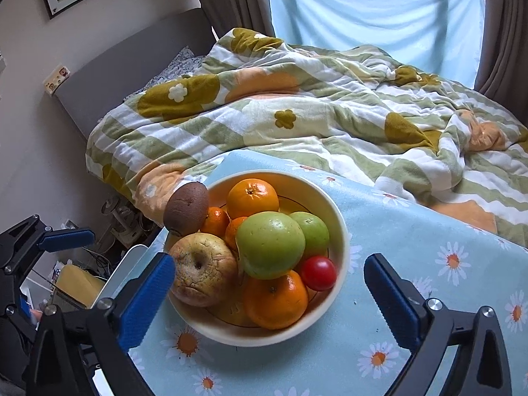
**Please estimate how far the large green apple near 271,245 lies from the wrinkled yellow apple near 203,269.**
About 69 millimeters.

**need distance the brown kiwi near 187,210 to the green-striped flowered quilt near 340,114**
Around 540 millimeters.

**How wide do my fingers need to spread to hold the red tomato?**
That'd be about 31 millimeters.

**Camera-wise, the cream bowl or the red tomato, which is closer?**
That's the red tomato.

